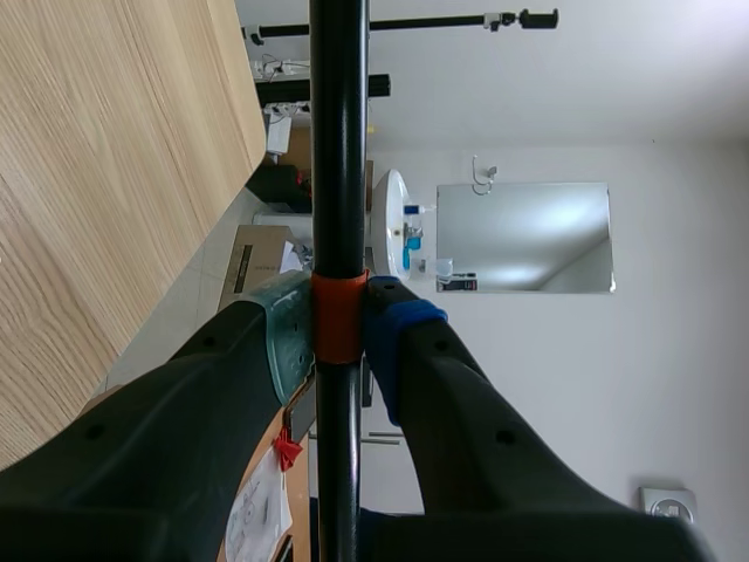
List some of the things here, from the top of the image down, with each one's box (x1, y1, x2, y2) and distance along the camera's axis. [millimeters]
1. cardboard box: [277, 126, 373, 211]; 2168 mm
2. white sink: [370, 170, 410, 280]; 2156 mm
3. rectangular wall mirror: [438, 183, 614, 294]; 2418 mm
4. cardboard box: [219, 225, 296, 310]; 2038 mm
5. white paper: [279, 241, 303, 274]; 2102 mm
6. red cloth: [274, 427, 303, 472]; 654 mm
7. white paper: [225, 448, 291, 562]; 603 mm

